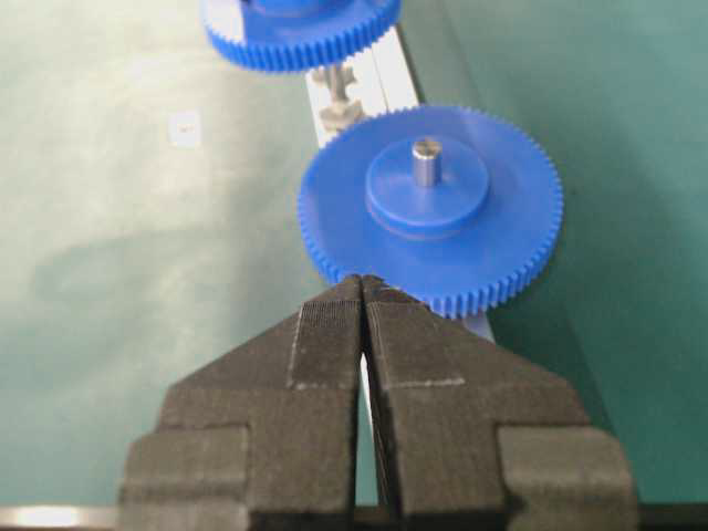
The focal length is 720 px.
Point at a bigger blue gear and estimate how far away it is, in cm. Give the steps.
Location: (462, 242)
Endpoints: (308, 169), (555, 240)
Size in pixels = √((555 − 308)² + (240 − 169)²) = 257 px
Real size ≈ 11.8 cm
Depth = focal length × real size ÷ size in pixels = 720 × 11.8 ÷ 257 = 33.1 cm
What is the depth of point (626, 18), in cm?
45.4
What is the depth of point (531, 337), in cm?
33.0
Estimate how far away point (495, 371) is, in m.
0.099
